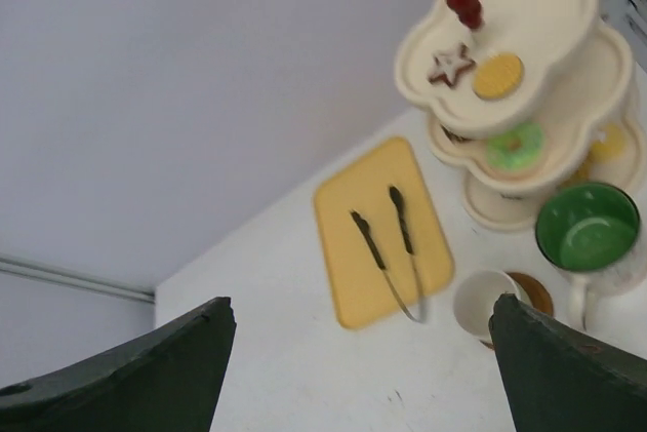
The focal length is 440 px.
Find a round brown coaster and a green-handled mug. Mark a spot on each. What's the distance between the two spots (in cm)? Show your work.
Round brown coaster: at (544, 298), depth ~ 55.4 cm
Green-handled mug: at (593, 241), depth ~ 51.5 cm
Difference across the image ~ 8.1 cm
Depth difference = 55.4 - 51.5 = 3.9 cm
Straight-line distance = sqrt(difference across the image**2 + depth difference**2) = sqrt(8.1**2 + 3.9**2) = 9.0 cm
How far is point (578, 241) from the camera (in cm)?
52.4
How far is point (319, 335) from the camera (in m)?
0.75
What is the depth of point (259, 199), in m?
0.92
